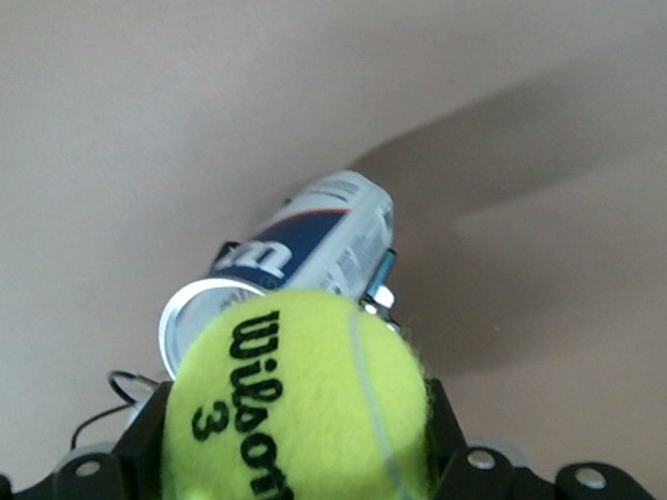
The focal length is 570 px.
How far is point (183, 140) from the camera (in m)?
0.478
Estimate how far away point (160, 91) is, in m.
0.465
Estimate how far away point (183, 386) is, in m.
0.122
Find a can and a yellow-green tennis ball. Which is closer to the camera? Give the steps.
Can: at (326, 241), depth ≈ 29.0 cm
Yellow-green tennis ball: at (296, 417), depth ≈ 10.8 cm
Depths: 10.8 < 29.0
Closer to the camera: yellow-green tennis ball
